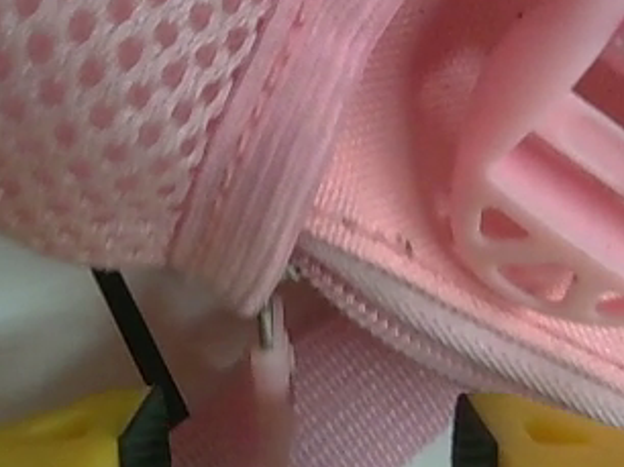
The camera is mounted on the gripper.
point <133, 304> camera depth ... 122mm
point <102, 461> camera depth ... 75mm
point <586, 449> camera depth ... 79mm
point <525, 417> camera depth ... 85mm
